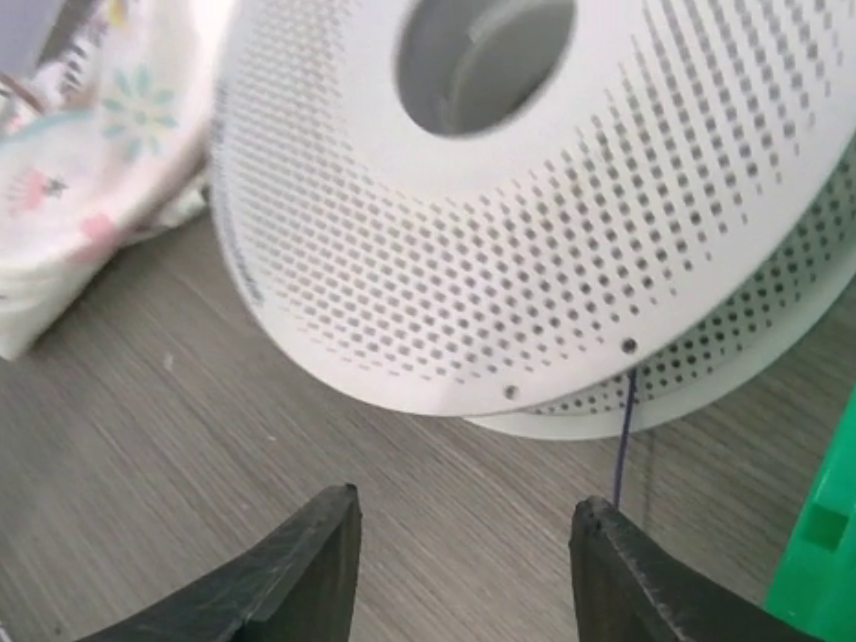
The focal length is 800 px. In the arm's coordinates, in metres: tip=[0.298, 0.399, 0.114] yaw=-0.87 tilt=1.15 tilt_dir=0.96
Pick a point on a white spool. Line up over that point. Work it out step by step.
White spool: pixel (572, 206)
Where the gripper would land: (637, 538)
Error right in the image ≈ 0.012 m, ignoring height (the point only appears left of the landing spot because of the viewpoint)
Error up in the image ≈ 0.072 m
Image right, in the arm's axes = (cos(yaw), sin(yaw)) = (cos(-0.87), sin(-0.87)) = (0.645, -0.764)
Image up, in the arm's axes = (-sin(yaw), cos(yaw)) = (0.764, 0.645)
Move = error right * image right + error up * image up = 0.012 * (0.645, -0.764) + 0.072 * (0.764, 0.645) = (0.063, 0.037) m
Goal = tip + move = (0.298, 0.399) + (0.063, 0.037) = (0.361, 0.436) m
Distance to move = sqrt(0.063^2 + 0.037^2) = 0.073 m
Lined up before the move (within 0.02 m)? 0.073 >= 0.02, so no
